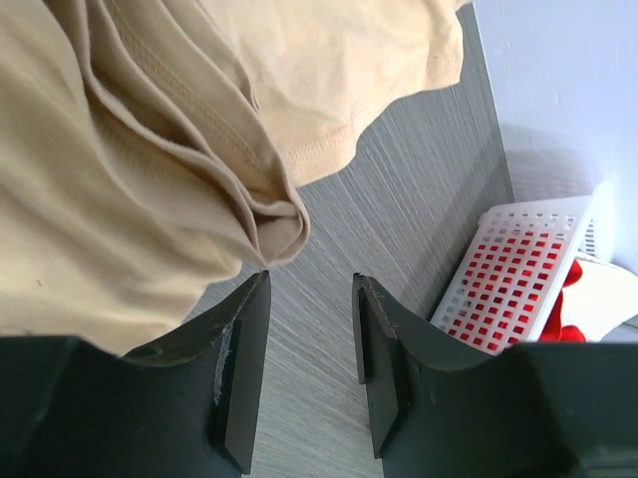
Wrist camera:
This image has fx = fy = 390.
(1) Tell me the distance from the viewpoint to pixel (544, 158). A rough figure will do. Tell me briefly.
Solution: In camera coordinates, pixel (544, 158) has a depth of 16 inches.
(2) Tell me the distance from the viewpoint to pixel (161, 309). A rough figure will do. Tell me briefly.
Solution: In camera coordinates, pixel (161, 309) has a depth of 7 inches.
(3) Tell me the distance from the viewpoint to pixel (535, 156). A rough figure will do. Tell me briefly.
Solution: In camera coordinates, pixel (535, 156) has a depth of 16 inches.
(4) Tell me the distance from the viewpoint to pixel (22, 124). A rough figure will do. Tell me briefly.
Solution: In camera coordinates, pixel (22, 124) has a depth of 5 inches.
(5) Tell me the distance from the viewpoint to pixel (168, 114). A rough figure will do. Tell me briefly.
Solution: In camera coordinates, pixel (168, 114) has a depth of 5 inches.
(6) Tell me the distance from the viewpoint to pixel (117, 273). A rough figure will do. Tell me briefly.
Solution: In camera coordinates, pixel (117, 273) has a depth of 7 inches.
